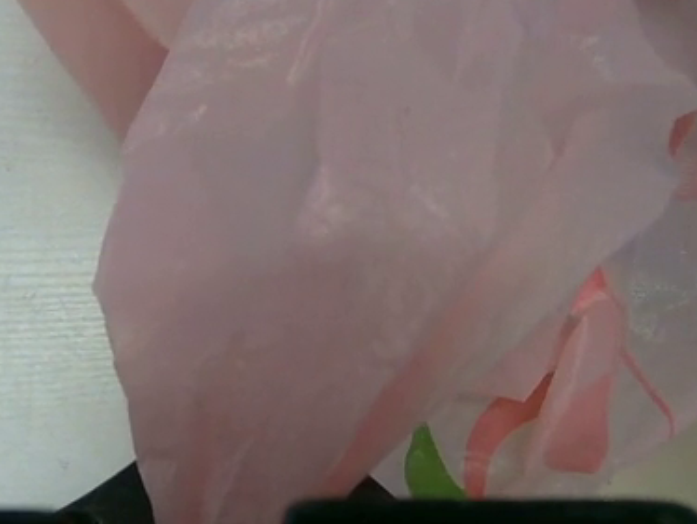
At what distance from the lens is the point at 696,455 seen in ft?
0.945

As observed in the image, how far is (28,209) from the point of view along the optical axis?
24.8 cm

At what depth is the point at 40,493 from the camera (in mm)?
229

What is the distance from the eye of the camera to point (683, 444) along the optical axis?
0.943 feet

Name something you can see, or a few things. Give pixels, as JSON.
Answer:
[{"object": "bag", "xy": [409, 181]}]

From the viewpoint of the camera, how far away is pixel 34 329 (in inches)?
9.44

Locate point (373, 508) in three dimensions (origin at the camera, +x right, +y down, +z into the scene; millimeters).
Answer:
(1, 12, 35)

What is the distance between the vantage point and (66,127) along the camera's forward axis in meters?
0.258

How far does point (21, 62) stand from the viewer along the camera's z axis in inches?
10.18

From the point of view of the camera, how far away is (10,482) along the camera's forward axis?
227 millimetres
